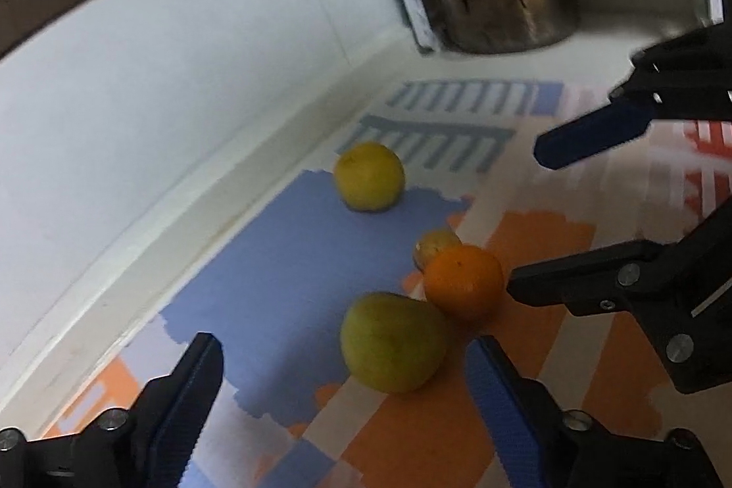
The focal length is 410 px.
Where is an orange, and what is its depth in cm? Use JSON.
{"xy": [463, 279], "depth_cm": 18.1}
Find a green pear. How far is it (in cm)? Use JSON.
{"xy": [393, 338], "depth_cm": 16.0}
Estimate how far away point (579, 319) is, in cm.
16.9
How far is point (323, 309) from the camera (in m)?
0.24
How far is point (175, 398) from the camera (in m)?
0.08
